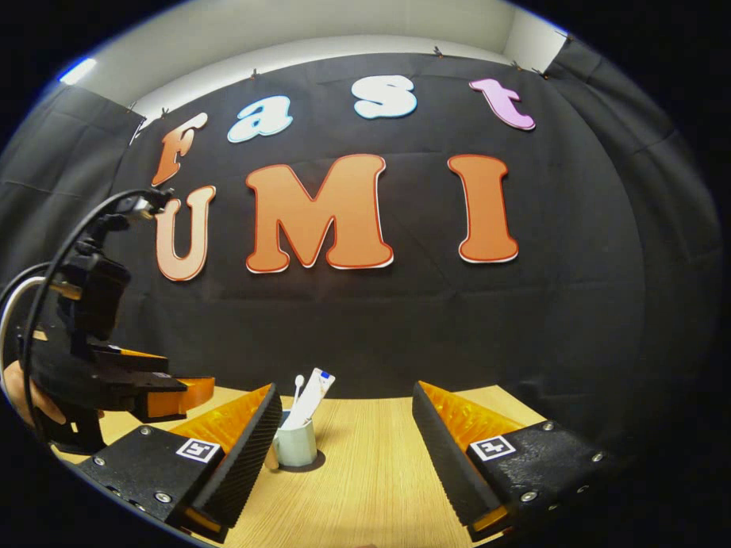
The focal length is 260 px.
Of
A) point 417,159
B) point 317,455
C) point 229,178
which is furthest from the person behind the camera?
point 229,178

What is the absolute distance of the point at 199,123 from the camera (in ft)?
2.076

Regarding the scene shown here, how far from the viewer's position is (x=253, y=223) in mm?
592

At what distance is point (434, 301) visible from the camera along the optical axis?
552mm

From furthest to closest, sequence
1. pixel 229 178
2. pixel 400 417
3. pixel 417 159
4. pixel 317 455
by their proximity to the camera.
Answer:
pixel 229 178 > pixel 417 159 > pixel 400 417 > pixel 317 455

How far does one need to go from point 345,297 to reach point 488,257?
0.345m

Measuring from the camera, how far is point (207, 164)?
616mm

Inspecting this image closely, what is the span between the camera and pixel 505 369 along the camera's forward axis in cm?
54.4

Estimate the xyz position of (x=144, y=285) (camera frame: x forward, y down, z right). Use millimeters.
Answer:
(638, 41, -777)

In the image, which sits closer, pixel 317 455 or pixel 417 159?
pixel 317 455

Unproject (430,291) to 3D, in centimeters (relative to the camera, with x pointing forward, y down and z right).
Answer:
(55.1, 4.4, 14.6)

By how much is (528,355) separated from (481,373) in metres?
0.142

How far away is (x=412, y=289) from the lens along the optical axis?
0.555 meters

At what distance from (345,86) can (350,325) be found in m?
0.787

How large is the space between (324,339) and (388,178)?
18.16 inches

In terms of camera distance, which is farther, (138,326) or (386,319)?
(138,326)

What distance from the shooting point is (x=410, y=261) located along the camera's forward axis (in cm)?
55.1

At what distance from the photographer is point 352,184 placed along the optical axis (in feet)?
1.831

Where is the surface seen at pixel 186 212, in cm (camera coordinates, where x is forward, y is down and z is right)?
(62.2, -22.1, -54.9)

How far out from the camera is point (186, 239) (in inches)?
24.48

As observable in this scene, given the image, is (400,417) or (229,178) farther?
(229,178)

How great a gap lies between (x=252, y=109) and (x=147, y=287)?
0.789m

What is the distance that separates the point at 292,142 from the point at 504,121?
0.603 meters
